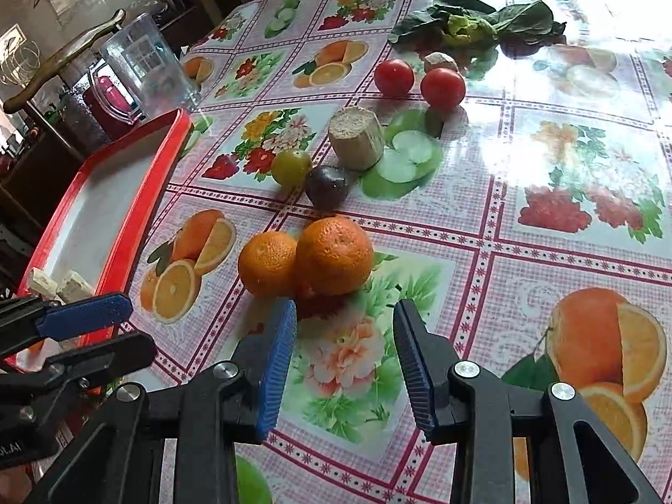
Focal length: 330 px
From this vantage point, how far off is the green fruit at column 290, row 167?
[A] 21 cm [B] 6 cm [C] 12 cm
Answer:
A
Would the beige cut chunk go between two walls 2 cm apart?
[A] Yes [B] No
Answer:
B
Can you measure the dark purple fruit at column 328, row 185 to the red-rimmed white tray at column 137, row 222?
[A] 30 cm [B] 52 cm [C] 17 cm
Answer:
C
